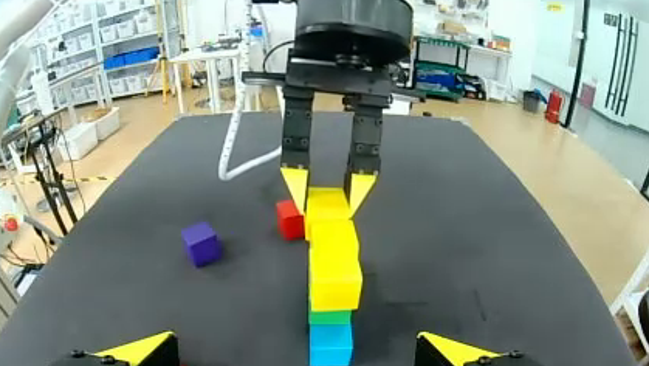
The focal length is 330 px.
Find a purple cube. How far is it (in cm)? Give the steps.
Location: (200, 241)
Endpoints: (194, 225), (209, 262)
Size in the image = √((209 - 194)² + (262 - 225)²) = 40 px
Physical size ≈ 4.1 cm
Depth = focal length × physical size / size in the image = 330 × 4.1 / 40 = 33.8 cm
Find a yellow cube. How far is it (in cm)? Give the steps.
Location: (327, 203)
Endpoints: (305, 214), (349, 214)
Size in the image = 349 - 305 = 44 px
Physical size ≈ 3.2 cm
Depth = focal length × physical size / size in the image = 330 × 3.2 / 44 = 24.0 cm
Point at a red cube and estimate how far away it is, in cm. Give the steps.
Location: (290, 219)
Endpoints: (288, 200), (293, 240)
Size in the image = √((293 - 288)² + (240 - 200)²) = 40 px
Physical size ≈ 4.4 cm
Depth = focal length × physical size / size in the image = 330 × 4.4 / 40 = 36.3 cm
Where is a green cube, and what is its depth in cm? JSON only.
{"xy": [318, 318], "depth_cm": 22.8}
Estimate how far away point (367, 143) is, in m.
0.235
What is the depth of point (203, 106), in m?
3.216
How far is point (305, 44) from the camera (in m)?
0.174
